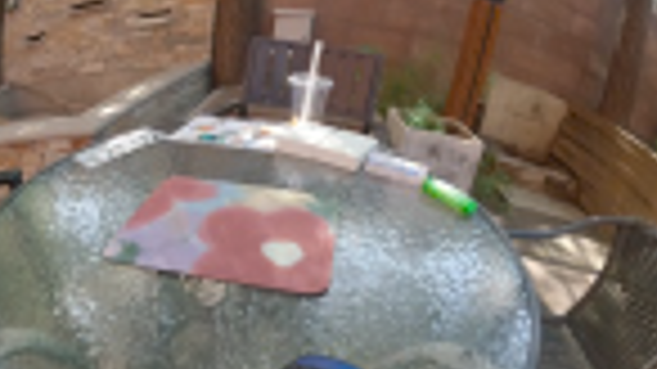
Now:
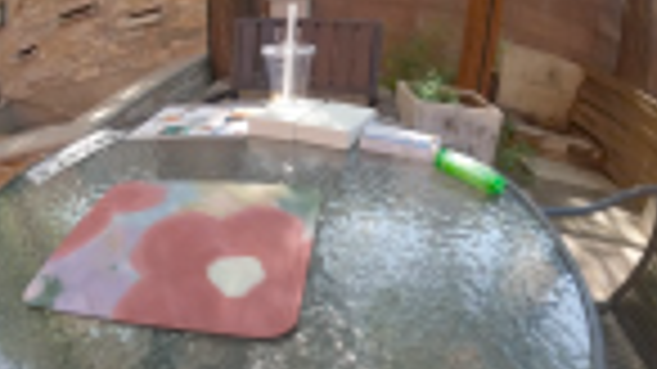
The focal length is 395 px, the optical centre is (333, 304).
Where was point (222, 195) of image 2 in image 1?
[263, 197]
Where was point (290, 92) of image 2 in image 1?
[307, 117]
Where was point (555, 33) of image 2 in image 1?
[544, 69]
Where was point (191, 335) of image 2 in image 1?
[255, 288]
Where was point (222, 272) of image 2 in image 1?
[272, 250]
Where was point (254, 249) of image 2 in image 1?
[293, 237]
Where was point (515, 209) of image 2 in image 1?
[483, 228]
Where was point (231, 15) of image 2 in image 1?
[239, 28]
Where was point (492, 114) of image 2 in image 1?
[474, 145]
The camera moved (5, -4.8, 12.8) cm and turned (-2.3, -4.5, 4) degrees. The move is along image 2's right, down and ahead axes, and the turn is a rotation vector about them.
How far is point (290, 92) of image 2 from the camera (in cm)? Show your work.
Match in image 1: (307, 117)
Lens distortion: too large to triangulate
Estimated depth: about 57.7 cm
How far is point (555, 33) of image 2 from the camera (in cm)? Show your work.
Match in image 1: (544, 69)
Lens distortion: too large to triangulate
Estimated depth: about 242.9 cm
